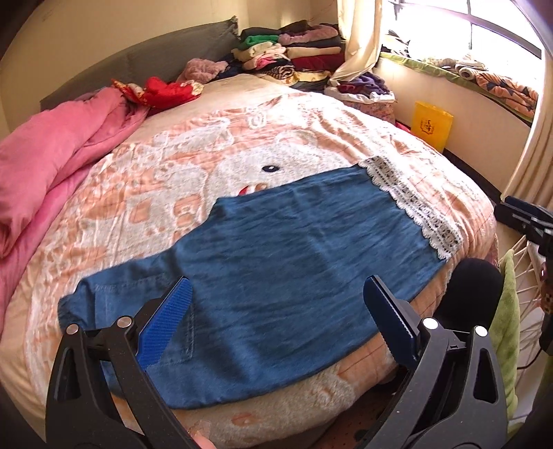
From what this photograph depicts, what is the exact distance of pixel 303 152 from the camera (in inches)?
15.78

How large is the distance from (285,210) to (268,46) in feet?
5.697

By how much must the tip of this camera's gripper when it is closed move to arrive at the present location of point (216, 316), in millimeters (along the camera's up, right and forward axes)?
(-59, -58, 57)

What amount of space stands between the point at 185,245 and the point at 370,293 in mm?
213

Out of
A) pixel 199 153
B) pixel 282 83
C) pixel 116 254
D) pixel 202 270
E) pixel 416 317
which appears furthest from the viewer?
pixel 282 83

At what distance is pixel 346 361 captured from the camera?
0.169 metres

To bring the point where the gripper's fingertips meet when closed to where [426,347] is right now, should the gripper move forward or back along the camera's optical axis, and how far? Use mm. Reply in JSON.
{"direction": "back", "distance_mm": 82}

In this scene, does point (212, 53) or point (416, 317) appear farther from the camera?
point (212, 53)

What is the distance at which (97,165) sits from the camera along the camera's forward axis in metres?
0.483

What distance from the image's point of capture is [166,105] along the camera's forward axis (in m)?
0.844

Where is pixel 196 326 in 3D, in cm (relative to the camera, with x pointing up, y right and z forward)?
(-10.2, -7.6, 17.8)

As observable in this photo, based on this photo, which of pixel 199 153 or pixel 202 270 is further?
pixel 199 153

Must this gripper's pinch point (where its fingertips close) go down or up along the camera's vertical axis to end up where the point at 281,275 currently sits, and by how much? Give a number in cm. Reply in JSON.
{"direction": "down", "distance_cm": 2.3}

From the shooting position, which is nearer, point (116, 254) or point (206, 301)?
point (206, 301)

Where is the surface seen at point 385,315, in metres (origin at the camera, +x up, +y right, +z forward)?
(-0.041, 0.047, 0.077)

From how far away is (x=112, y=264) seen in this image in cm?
24.0

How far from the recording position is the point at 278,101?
2.141ft

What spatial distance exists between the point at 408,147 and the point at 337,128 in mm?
174

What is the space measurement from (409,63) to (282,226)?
5.964ft

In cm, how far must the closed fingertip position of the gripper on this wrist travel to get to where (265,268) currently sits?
9.5

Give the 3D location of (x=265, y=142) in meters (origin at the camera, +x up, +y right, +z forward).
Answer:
(0.171, -0.022, 0.442)

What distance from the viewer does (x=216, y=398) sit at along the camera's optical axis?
13.4 centimetres

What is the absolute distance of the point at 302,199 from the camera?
0.281m

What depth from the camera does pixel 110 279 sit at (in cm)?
18.6

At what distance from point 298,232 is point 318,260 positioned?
0.043 m

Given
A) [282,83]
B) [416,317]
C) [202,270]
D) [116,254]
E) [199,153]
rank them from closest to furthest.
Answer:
[416,317]
[202,270]
[116,254]
[199,153]
[282,83]

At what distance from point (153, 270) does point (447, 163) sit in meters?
0.595
